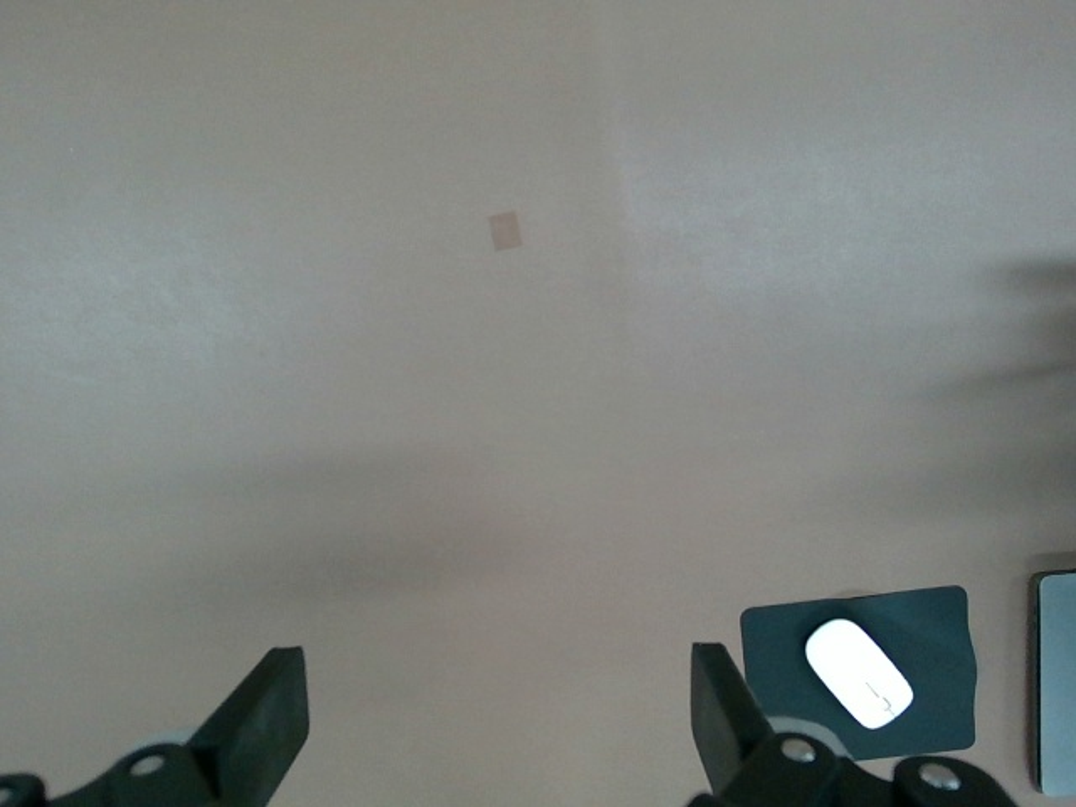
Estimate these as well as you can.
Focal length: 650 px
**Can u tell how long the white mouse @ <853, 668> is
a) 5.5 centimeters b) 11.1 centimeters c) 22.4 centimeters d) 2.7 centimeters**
b

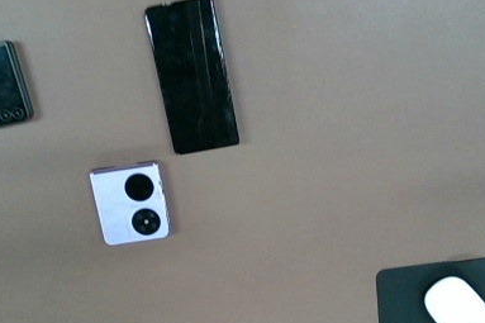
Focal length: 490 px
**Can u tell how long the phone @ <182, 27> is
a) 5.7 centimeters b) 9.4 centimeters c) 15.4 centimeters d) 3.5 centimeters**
c

